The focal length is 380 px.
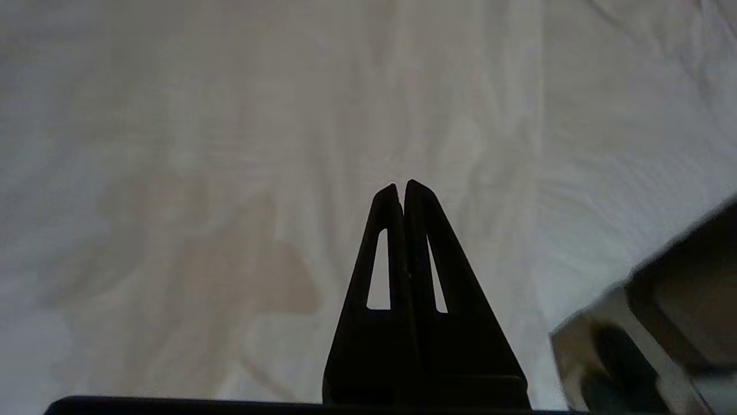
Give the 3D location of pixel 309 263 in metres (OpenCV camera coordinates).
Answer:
(-0.045, 0.040, 0.294)

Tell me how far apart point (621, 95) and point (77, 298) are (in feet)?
2.636

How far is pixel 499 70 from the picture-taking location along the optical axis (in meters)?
0.440

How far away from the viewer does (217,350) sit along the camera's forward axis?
0.270 m

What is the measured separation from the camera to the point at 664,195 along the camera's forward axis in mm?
575

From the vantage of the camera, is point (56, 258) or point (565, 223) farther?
point (565, 223)

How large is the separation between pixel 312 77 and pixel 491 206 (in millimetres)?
219

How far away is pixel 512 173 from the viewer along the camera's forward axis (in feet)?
1.314

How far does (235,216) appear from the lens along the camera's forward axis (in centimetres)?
30.9

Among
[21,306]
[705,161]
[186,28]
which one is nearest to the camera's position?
[21,306]

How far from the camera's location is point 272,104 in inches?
13.97

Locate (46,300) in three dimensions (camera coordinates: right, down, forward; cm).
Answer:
(-23.8, 6.5, 27.8)

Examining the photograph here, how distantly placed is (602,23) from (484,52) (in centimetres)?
47.6

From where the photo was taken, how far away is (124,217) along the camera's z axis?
308mm

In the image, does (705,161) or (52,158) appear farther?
(705,161)

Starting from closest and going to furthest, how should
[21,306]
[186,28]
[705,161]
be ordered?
[21,306], [186,28], [705,161]

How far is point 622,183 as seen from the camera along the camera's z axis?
22.20 inches

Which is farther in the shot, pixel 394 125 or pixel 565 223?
pixel 565 223

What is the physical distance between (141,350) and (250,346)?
7.8 cm

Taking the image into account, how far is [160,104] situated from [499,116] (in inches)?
13.75

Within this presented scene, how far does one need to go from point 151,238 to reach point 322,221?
13.8 centimetres

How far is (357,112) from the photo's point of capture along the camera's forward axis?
1.213 feet

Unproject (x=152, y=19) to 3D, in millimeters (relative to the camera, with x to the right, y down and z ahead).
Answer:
(-231, -207, 402)
